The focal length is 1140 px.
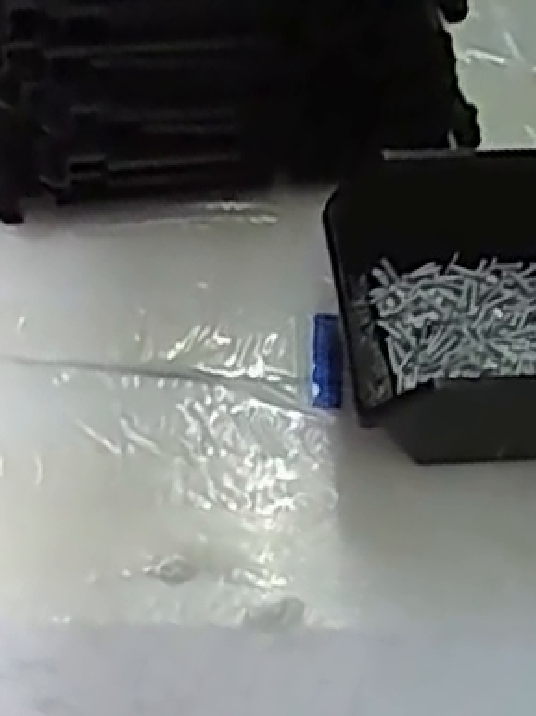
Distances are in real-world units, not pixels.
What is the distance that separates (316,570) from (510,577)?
0.070m

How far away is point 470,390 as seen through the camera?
38.4 centimetres

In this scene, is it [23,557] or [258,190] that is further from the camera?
[258,190]

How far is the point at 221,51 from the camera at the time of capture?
478 mm

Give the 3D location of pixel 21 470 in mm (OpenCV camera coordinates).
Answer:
(-94, 42, 429)

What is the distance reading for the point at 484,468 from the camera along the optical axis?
0.440 metres

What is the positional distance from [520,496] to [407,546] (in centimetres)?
5.1

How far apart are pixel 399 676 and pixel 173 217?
24.1 cm

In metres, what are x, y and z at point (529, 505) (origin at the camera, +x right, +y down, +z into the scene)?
(0.098, 0.056, 0.429)

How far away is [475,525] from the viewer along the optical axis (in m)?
0.422

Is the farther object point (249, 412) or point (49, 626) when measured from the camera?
point (249, 412)

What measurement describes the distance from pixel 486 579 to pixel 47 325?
0.205 meters

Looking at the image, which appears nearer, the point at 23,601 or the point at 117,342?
the point at 23,601

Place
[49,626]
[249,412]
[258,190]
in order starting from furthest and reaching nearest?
[258,190] > [249,412] > [49,626]

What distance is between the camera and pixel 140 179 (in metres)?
0.505

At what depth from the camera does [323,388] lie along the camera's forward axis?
46.0 cm

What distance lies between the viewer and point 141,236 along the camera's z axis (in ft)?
1.726

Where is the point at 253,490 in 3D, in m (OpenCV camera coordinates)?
(-0.006, 0.050, 0.427)

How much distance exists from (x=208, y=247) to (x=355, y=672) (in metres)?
0.223

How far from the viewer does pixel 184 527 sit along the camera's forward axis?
1.367 feet

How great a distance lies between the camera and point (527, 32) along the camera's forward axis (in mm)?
667

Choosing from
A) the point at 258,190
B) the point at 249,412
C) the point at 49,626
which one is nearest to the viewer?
the point at 49,626

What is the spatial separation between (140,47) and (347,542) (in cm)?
21.1
